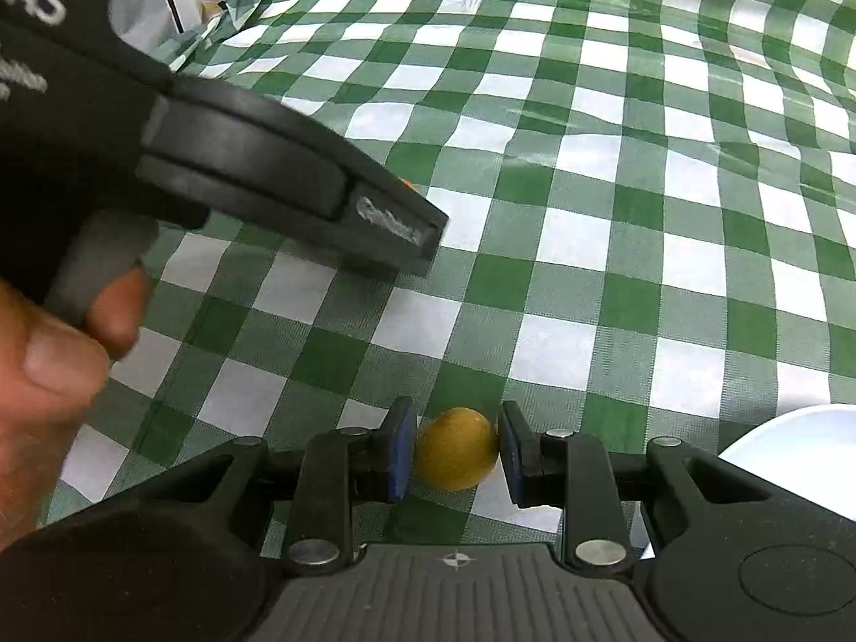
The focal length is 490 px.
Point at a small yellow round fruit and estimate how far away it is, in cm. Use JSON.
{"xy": [456, 452], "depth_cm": 13.2}
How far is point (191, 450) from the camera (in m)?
0.178
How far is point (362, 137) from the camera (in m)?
0.269
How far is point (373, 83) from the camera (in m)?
0.301
